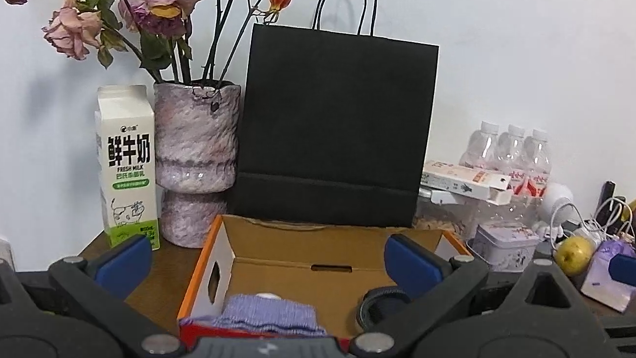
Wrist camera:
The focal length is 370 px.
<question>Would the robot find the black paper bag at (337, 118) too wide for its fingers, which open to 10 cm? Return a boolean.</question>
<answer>True</answer>
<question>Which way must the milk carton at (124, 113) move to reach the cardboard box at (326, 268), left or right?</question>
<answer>Right</answer>
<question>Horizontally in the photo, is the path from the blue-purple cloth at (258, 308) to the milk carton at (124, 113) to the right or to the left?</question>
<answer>Left</answer>
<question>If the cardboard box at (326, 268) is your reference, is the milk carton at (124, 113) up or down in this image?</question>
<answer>Up</answer>
